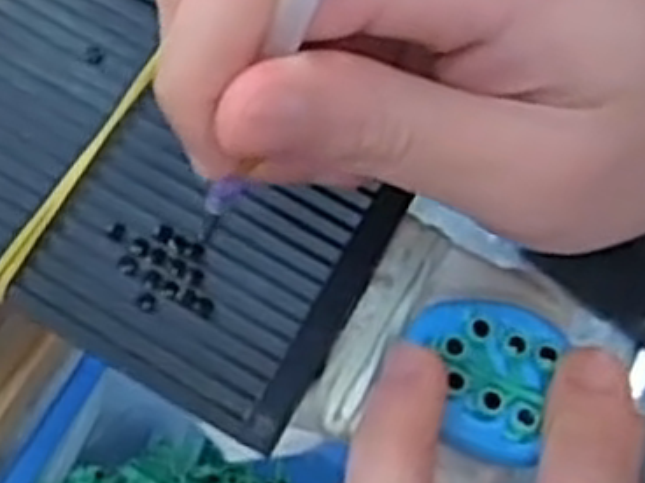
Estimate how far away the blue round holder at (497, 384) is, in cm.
25.3
